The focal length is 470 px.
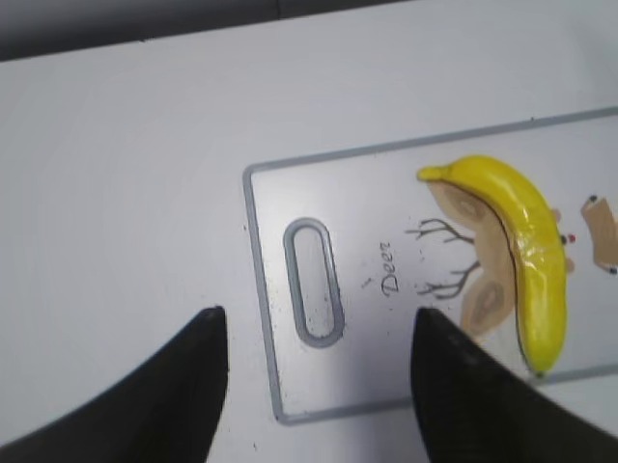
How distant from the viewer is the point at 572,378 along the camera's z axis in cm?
37.6

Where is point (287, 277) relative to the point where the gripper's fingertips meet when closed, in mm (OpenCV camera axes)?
(-23, 19, 285)

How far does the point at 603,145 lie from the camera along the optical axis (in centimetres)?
40.0

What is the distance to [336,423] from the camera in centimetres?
38.9

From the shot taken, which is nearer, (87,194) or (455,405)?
(455,405)

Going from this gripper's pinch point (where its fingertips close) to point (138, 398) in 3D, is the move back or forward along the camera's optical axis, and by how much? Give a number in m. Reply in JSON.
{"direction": "back", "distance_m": 0.043}

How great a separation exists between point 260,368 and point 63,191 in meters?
0.24

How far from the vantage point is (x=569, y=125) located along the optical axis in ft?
1.33

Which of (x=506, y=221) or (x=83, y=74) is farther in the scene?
(x=83, y=74)

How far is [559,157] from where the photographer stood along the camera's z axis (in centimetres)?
40.2

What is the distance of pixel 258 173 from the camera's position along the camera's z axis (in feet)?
1.38

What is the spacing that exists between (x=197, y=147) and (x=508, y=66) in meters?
0.28

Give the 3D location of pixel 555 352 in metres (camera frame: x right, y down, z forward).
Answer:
(0.182, 0.100, 0.356)

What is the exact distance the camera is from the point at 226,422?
0.40 metres

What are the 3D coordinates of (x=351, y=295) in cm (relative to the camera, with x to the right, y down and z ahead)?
(3.3, 6.6, 39.8)

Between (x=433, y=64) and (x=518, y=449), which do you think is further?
(x=433, y=64)

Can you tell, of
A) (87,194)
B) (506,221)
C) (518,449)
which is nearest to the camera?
(518,449)

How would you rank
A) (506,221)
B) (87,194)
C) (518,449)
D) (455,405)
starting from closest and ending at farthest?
(518,449) < (455,405) < (506,221) < (87,194)

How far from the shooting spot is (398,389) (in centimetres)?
38.5

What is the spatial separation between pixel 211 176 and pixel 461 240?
8.82 inches

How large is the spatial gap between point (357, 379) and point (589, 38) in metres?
0.36

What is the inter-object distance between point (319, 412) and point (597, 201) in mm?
287

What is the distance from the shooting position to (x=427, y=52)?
42.7cm

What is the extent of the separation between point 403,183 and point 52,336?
33.2 centimetres

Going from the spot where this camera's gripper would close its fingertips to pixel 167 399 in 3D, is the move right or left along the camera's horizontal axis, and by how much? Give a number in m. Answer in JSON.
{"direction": "left", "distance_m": 0.025}

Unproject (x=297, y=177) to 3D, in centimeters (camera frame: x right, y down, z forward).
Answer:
(-1.2, -3.5, 41.7)

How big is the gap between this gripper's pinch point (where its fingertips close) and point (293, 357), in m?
0.29
